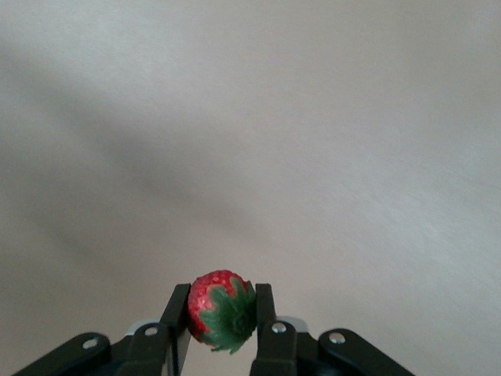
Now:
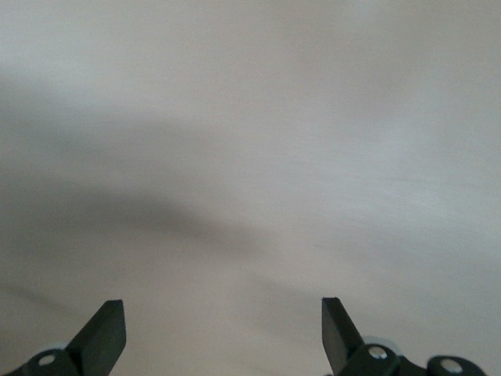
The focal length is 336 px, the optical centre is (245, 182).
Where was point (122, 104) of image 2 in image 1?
[268, 71]
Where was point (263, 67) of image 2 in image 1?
[390, 66]
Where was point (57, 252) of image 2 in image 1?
[185, 177]
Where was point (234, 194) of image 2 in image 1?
[340, 164]
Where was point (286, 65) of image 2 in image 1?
[410, 68]
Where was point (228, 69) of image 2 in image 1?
[361, 61]
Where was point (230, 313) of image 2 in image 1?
[311, 263]
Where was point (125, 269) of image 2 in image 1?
[235, 204]
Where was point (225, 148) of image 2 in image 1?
[342, 124]
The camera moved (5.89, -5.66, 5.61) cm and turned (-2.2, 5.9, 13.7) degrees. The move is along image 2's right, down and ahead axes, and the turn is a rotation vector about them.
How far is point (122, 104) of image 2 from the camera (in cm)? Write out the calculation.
Same point in image 1: (268, 71)
Lens distortion: small
Without the rotation = (268, 71) rotated by (2.2, -5.9, -13.7) degrees = (205, 58)
Disparity in x = 205 - 122 = 83 px
Pixels from centre = 205 - 245 = -40 px
Depth = (focal length * move right - pixels from centre * move ahead) / disparity = (336 * 5.89 - (-40) * 5.61) / 83 = (1979.04 - (-224.4)) / 83 = 2203.44 / 83 = 26.5 cm
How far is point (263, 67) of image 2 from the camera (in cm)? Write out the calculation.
Same point in image 1: (390, 66)
Lens distortion: small
Without the rotation = (390, 66) rotated by (2.2, -5.9, -13.7) degrees = (321, 29)
Disparity in x = 321 - 263 = 58 px
Pixels from centre = 321 - 245 = 76 px
Depth = (focal length * move right - pixels from centre * move ahead) / disparity = (336 * 5.89 - 76 * 5.61) / 58 = (1979.04 - 426.36) / 58 = 1552.68 / 58 = 26.8 cm
